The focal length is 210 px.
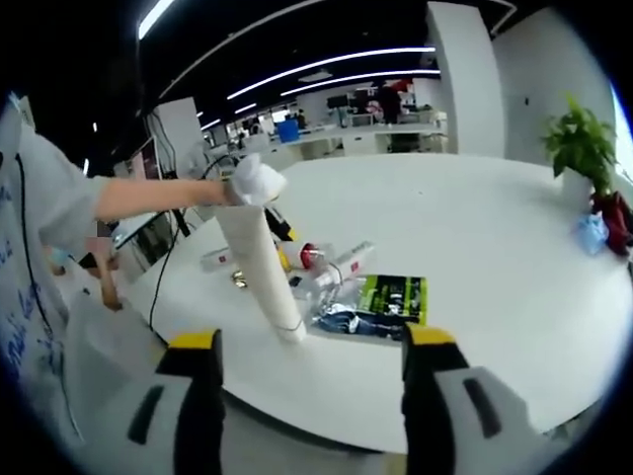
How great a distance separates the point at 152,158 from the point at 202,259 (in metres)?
0.457

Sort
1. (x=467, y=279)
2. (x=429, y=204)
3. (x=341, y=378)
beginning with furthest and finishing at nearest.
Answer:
(x=429, y=204)
(x=467, y=279)
(x=341, y=378)

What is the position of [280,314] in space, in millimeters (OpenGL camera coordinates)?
(-39, -84, -219)

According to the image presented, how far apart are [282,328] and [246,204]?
0.595ft

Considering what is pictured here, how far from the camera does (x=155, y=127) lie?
2959 mm

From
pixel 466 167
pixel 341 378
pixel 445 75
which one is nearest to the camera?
pixel 341 378

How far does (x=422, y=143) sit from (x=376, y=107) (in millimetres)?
1491

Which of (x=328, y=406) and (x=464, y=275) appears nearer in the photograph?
(x=328, y=406)

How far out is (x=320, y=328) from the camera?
0.860 ft

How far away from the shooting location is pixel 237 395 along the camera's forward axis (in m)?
0.190

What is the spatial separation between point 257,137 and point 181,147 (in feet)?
6.837

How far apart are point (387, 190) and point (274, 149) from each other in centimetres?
246.8

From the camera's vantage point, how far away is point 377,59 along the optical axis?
12.252 feet

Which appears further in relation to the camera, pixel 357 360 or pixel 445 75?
pixel 445 75

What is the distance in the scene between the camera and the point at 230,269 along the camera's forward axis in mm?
424

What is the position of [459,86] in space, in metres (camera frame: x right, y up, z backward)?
(1.630, 1.697, -1.528)

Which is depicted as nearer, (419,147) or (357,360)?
(357,360)

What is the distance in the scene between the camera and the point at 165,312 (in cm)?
33.5

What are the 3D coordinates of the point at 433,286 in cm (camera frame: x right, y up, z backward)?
(17.4, -7.2, -27.5)

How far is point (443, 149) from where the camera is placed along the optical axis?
7.963ft

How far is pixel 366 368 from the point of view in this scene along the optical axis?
202mm

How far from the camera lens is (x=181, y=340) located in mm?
82

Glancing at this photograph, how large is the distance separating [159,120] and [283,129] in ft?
9.465
